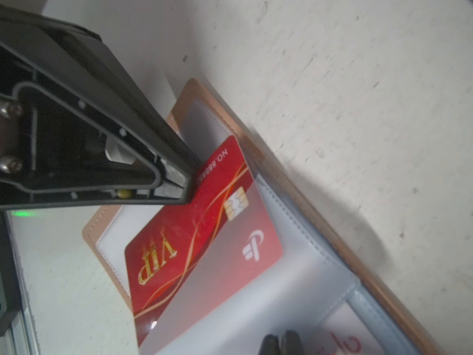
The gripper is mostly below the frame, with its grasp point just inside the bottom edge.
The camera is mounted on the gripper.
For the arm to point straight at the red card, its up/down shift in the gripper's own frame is 1.0 inches up.
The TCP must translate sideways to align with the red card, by 0.8 inches to the left.
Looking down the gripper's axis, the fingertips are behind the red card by 1.2 inches.
